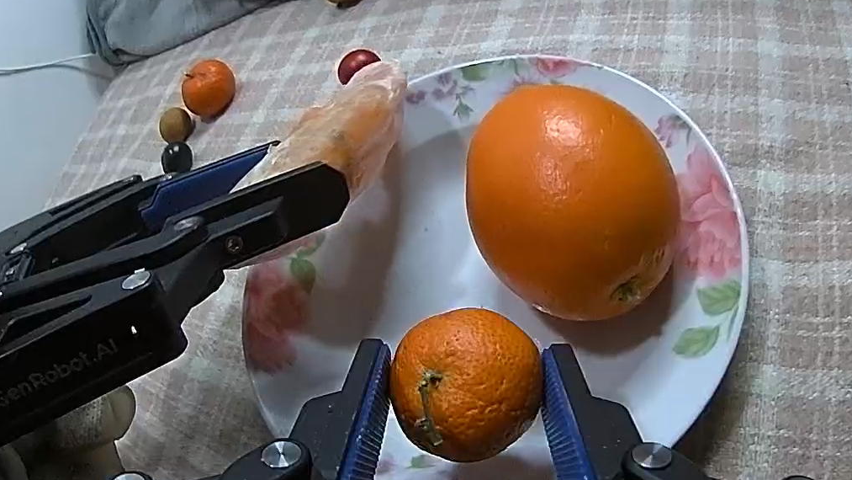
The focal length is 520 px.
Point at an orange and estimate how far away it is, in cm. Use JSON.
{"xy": [570, 189], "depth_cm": 12.7}
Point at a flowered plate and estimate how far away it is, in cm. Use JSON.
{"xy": [402, 258], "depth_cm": 20.8}
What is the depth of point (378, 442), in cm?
9.9
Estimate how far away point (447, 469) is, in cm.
14.1
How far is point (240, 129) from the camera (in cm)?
31.4
